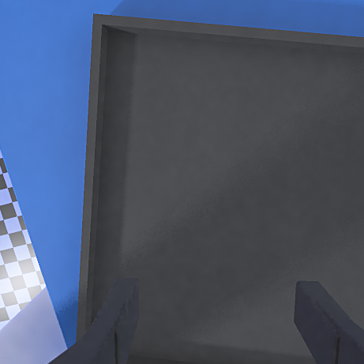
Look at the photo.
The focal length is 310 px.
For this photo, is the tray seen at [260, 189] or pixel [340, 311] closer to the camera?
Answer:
pixel [340, 311]
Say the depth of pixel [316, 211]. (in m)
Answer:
~0.242 metres
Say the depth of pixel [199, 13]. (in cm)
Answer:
~23.0 centimetres
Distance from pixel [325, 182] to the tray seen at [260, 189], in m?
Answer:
~0.050 metres
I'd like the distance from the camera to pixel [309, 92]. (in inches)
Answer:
~9.0 inches
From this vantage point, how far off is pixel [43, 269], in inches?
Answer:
~10.5 inches
